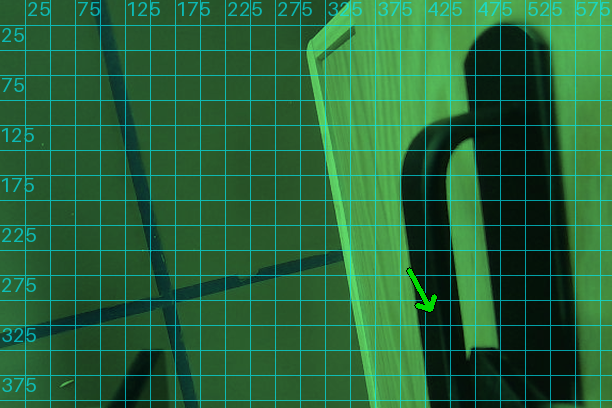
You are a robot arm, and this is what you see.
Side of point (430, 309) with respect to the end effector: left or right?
Right
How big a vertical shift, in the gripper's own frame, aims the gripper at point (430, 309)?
1.0in up
